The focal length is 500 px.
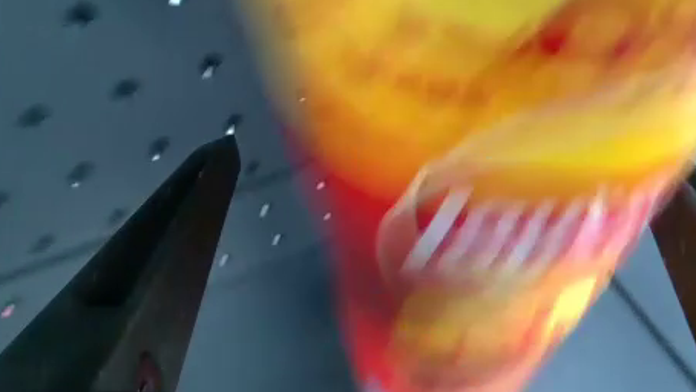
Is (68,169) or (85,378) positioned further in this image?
(68,169)

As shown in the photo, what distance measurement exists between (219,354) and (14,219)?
87 millimetres

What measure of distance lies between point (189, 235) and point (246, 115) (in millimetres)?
89

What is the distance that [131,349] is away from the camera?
7.8 centimetres

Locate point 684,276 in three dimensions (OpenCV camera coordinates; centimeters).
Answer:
(6.7, 1.6, 9.6)

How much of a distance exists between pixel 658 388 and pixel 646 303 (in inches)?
1.46

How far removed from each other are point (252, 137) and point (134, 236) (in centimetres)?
10.0

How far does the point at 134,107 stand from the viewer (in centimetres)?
16.4

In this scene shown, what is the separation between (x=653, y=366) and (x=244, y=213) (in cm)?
17.8

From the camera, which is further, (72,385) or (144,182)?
(144,182)

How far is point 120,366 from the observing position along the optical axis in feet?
0.246

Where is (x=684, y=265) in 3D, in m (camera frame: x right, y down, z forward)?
(0.066, 0.014, 0.096)

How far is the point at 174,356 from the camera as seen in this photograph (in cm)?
9.4

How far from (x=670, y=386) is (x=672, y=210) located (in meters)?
0.135

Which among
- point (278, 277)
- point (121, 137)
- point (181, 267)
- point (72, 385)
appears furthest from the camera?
point (278, 277)

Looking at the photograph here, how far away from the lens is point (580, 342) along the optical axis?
0.208 meters

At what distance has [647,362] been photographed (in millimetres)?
201

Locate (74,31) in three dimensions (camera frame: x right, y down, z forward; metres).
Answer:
(-0.072, -0.044, 0.141)

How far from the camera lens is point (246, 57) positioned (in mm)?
164

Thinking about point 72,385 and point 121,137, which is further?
point 121,137

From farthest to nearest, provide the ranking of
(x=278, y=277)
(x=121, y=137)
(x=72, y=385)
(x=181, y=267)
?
(x=278, y=277), (x=121, y=137), (x=181, y=267), (x=72, y=385)

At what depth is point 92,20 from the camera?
0.462 ft

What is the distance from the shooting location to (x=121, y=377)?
7.6 centimetres
